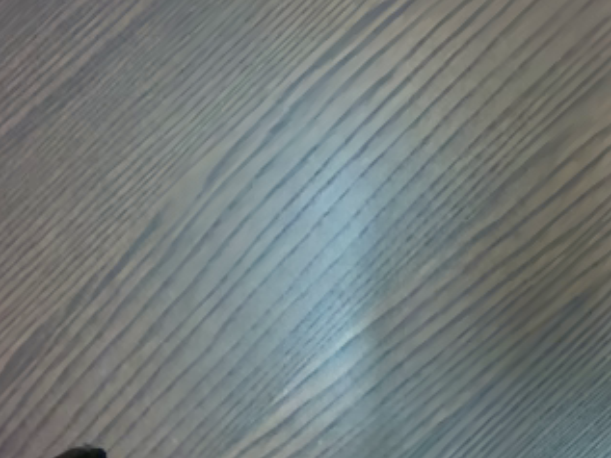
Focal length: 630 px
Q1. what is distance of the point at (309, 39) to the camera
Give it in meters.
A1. 0.349

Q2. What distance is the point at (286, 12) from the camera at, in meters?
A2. 0.351

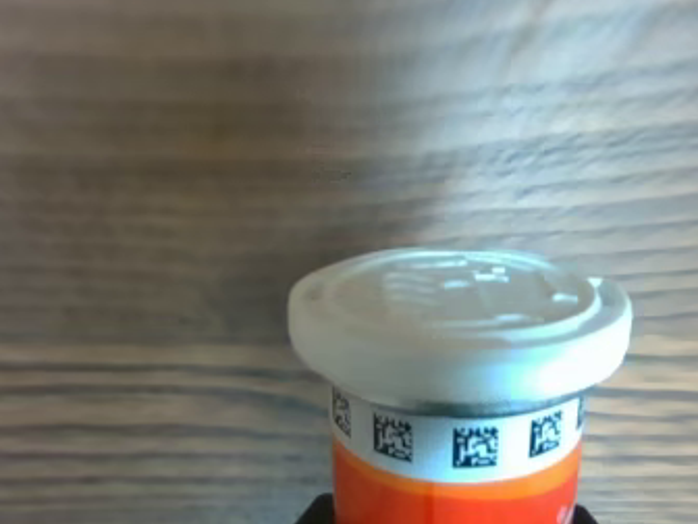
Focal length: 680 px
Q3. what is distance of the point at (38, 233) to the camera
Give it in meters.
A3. 0.156

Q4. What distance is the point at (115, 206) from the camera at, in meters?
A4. 0.155

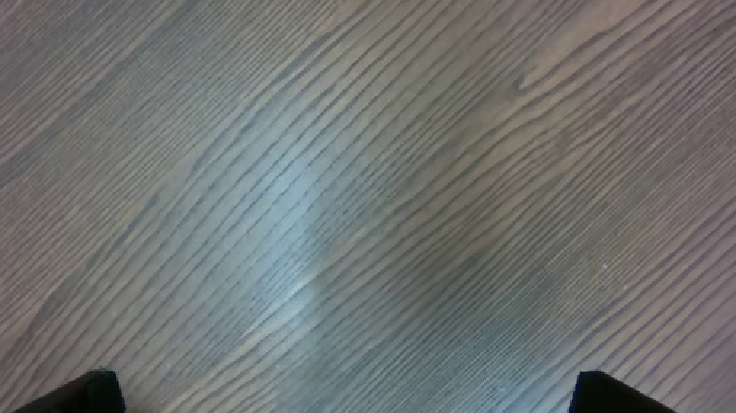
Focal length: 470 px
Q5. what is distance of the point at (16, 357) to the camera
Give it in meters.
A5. 0.331

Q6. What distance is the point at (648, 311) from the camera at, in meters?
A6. 0.350

